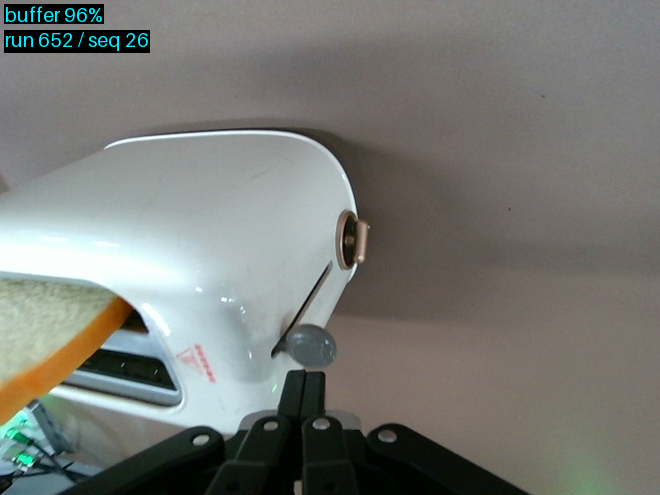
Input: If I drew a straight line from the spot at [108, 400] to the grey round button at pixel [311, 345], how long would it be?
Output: 0.147 m
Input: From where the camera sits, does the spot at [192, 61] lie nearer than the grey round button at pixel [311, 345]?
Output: No
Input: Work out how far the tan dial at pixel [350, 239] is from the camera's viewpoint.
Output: 0.266 m
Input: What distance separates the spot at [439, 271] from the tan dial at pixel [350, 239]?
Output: 0.084 m
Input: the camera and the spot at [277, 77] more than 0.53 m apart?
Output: No
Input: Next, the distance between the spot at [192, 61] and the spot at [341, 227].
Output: 0.163 m
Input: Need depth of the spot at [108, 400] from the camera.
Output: 0.237 m
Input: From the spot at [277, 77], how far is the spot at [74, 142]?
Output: 0.216 m
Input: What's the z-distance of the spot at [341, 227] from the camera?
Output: 0.252 m
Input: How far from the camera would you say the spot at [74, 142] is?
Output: 0.355 m
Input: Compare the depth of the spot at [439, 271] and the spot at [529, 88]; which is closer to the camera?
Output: The spot at [529, 88]
